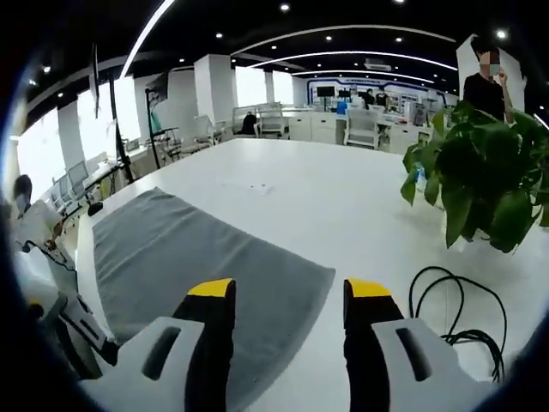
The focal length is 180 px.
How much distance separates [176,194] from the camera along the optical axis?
53.8 centimetres

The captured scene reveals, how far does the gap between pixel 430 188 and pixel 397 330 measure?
0.990ft

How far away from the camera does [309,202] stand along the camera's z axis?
1.449 ft

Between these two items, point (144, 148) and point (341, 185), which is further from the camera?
point (144, 148)

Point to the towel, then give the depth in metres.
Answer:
(197,257), 0.294 metres

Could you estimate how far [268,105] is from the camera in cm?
284.9

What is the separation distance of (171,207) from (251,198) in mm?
246

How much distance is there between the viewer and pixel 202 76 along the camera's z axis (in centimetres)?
352.6

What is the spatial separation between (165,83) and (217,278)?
209.4cm

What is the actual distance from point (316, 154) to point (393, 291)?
0.66 metres

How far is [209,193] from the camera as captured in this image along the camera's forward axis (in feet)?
1.70

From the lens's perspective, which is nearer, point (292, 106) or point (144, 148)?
point (144, 148)

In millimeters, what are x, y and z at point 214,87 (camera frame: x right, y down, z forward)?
(-1733, -2792, 3643)

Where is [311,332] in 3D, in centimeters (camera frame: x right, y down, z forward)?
(3.5, 16.4, 17.8)

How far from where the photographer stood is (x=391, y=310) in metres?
0.06

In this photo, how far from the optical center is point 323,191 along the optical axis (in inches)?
18.88

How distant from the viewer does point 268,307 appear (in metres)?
0.21

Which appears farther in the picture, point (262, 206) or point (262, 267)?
point (262, 206)

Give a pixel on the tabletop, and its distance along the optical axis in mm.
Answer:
[343, 196], 449 mm
